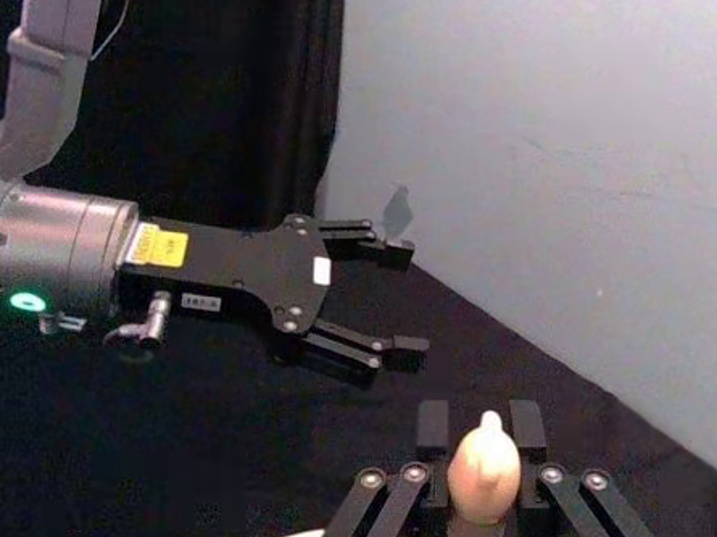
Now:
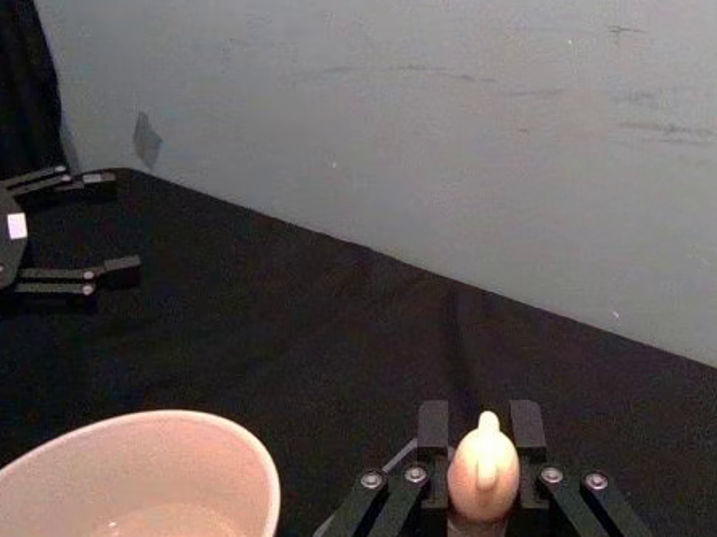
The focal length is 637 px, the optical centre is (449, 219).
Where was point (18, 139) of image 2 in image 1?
[284, 182]
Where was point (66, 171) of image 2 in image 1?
[369, 228]
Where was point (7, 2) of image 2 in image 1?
[319, 64]
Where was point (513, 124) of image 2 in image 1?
out of view
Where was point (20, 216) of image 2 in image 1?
[325, 262]
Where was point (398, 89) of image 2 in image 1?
[710, 233]
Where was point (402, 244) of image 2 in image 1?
[656, 403]
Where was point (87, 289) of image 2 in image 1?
[374, 362]
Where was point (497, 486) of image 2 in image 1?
moved
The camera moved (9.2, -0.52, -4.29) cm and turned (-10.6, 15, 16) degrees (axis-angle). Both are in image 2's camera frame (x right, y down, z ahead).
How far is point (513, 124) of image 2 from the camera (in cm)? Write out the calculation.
In image 1: out of view, so can't triangulate
Depth ≈ 47.5 cm
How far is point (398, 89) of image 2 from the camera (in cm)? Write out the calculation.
In image 1: (710, 233)
Lens distortion: small
With the camera's turn undone = (710, 233) rotated by (10.6, -15, -16) degrees = (514, 71)
Shift in x = 514 - 398 = 116 px
Pixels from centre = 514 - 449 = 65 px
Depth = (focal length * move right - pixels from centre * move ahead) / shift = (637 * 9.2 - 65 * (-4.29)) / 116 = (5860.4 - (-278.85)) / 116 = 6139.25 / 116 = 52.9 cm
